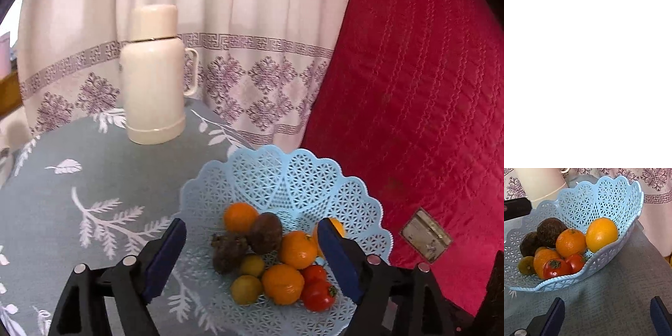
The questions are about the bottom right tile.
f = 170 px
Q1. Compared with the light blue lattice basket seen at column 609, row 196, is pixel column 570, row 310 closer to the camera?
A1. Yes

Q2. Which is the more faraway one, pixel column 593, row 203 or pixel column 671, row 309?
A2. Pixel column 593, row 203

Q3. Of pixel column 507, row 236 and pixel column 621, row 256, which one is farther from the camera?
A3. Pixel column 507, row 236

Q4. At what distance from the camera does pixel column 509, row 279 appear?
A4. Approx. 18.8 centimeters

